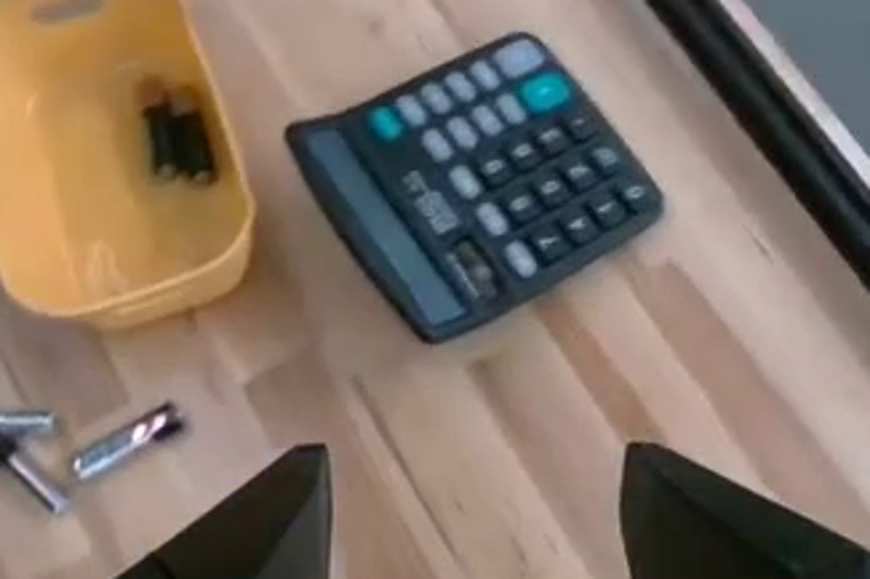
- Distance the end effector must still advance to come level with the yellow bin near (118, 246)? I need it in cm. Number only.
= 30.0
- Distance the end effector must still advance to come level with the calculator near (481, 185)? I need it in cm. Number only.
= 29.5
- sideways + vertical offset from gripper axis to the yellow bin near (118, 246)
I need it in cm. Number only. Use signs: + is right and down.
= -14.5, 4.8
